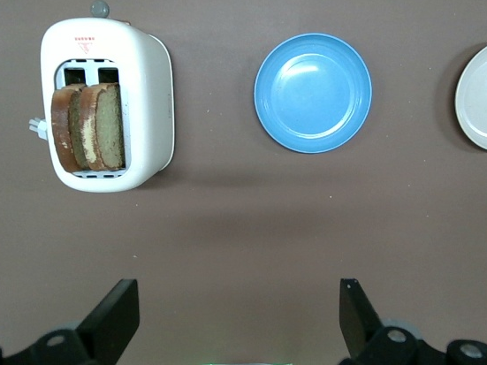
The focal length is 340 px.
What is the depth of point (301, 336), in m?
0.684
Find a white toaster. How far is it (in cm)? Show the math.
Pixel: (88, 50)
Opposite edges: (102, 19), (102, 192)
Span in pixels = 192 - 19 = 173 px
Actual span ~ 21.8 cm
Distance from the camera = focal length * actual span / span in pixels = 340 * 21.8 / 173 = 42.8 cm
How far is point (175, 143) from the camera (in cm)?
60.2
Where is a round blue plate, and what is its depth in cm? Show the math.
Pixel: (313, 82)
Opposite edges: (313, 34), (313, 152)
Span in pixels = 152 - 34 = 118 px
Actual span ~ 19.7 cm
Distance from the camera = focal length * actual span / span in pixels = 340 * 19.7 / 118 = 56.8 cm
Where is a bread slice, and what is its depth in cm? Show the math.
Pixel: (101, 102)
Opposite edges: (98, 84), (104, 170)
Span in pixels = sqrt((104 - 98)**2 + (170 - 84)**2) = 86 px
Actual span ~ 10.0 cm
Distance from the camera = focal length * actual span / span in pixels = 340 * 10.0 / 86 = 39.5 cm
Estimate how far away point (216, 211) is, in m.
0.628
